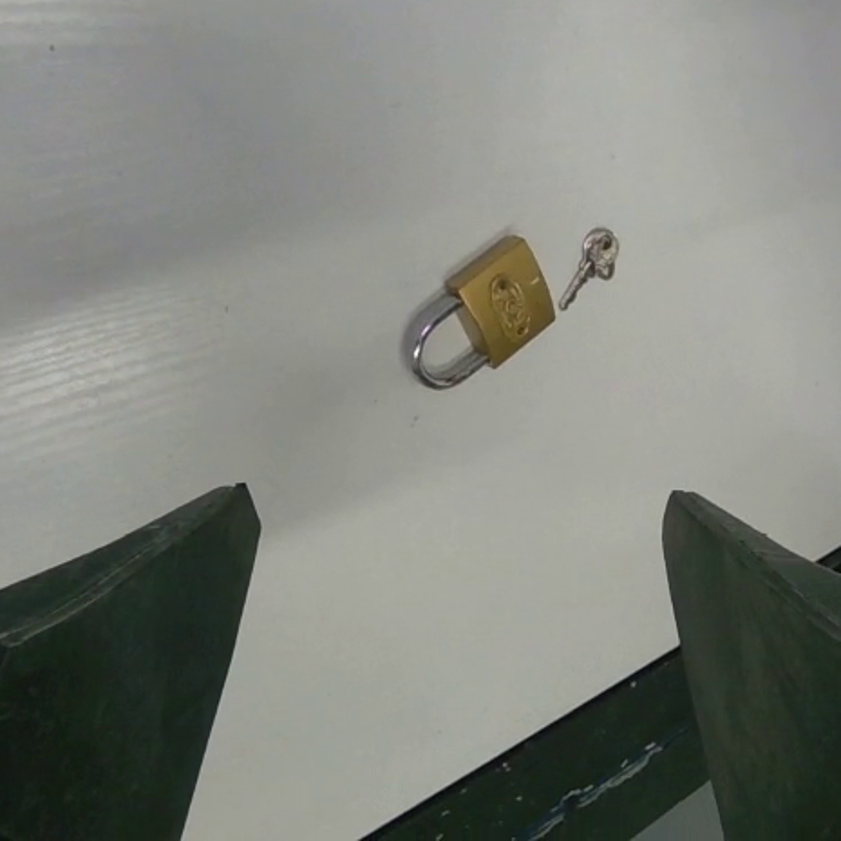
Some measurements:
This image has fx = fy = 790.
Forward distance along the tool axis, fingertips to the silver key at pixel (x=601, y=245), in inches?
6.3 in

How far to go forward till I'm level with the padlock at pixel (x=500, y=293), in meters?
0.123 m

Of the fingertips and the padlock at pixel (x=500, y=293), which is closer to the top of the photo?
the padlock at pixel (x=500, y=293)

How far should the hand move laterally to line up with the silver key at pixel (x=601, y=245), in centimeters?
4.7 cm to the right

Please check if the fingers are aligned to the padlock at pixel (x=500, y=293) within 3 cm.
no

